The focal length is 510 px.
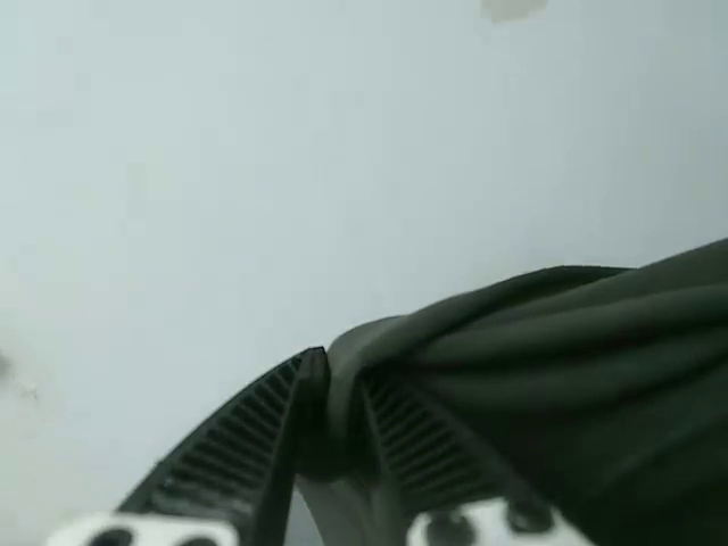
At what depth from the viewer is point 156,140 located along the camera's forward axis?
17.68 inches

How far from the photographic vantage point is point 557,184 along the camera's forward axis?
498 mm

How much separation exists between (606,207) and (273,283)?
0.334 m

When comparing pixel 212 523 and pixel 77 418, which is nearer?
pixel 212 523

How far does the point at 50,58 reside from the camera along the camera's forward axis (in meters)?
0.424

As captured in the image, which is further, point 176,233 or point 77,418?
point 77,418

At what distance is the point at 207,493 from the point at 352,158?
16.24 inches

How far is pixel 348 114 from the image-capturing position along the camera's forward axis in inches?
18.19

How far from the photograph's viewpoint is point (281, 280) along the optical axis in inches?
19.34

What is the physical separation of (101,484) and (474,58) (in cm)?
57.8

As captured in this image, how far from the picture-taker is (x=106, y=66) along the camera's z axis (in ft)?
1.415

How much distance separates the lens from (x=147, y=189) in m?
0.457

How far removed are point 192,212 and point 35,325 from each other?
188mm

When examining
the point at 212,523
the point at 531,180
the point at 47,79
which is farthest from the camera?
the point at 531,180

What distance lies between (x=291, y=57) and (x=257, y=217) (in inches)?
5.56

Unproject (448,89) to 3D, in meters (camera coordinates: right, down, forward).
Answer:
(0.078, -0.168, 0.466)

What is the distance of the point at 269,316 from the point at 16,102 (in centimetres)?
27.9

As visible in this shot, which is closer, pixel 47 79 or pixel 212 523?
pixel 212 523

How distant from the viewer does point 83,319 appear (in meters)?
0.489

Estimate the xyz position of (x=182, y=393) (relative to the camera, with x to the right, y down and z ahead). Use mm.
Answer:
(-185, 120, 529)

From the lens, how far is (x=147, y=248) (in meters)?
0.472

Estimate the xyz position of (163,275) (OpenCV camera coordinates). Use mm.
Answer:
(-186, 0, 481)

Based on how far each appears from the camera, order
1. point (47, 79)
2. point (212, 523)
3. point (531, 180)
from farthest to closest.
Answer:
point (531, 180) → point (47, 79) → point (212, 523)
